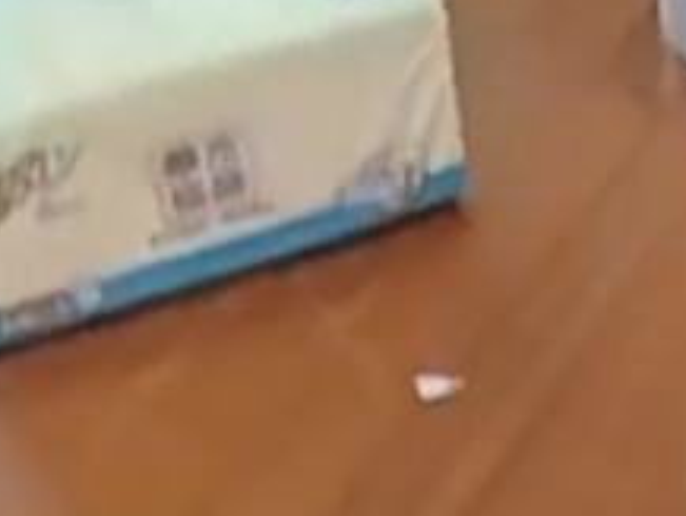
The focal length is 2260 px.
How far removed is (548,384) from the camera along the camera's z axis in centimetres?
55.1

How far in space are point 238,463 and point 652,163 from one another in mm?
148

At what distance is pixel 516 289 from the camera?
1.886 ft

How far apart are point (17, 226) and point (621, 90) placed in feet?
0.566

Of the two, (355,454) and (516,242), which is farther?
(516,242)

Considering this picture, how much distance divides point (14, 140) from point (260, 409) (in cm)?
8.5

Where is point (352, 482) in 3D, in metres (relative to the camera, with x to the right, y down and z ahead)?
(0.002, 0.051, 0.522)

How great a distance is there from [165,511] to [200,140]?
92 millimetres

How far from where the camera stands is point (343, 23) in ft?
1.791

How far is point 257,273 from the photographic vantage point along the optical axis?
575mm

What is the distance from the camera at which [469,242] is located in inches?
23.05

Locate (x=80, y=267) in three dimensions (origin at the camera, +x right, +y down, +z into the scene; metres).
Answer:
(-0.063, 0.002, 0.562)

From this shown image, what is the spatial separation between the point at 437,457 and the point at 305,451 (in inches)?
1.21

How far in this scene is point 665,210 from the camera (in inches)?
23.13

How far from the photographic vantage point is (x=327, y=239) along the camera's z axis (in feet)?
1.902

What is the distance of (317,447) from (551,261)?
8.8 centimetres

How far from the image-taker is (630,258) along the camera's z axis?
581 mm

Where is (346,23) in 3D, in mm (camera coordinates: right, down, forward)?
(1, -56, 546)

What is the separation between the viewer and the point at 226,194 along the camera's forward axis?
1.847ft
